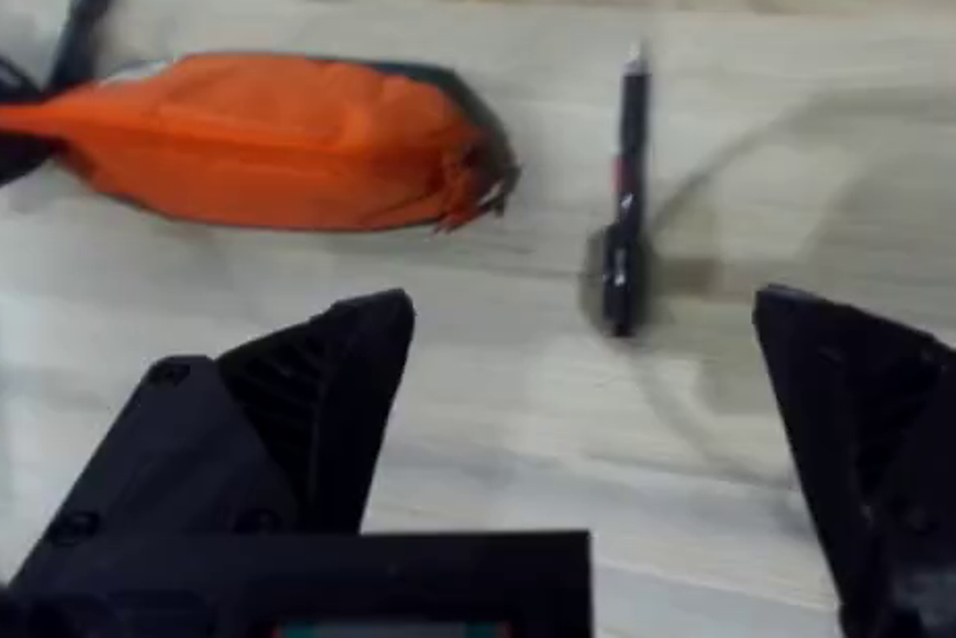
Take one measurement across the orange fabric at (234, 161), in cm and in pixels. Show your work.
Real size ≈ 7.9 cm
Edges: (231, 224), (240, 55)
Apparent size = √((240 - 231)² + (224 - 55)²) = 169 px
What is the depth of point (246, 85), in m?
0.326
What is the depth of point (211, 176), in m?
0.328
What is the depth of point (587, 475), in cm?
38.8
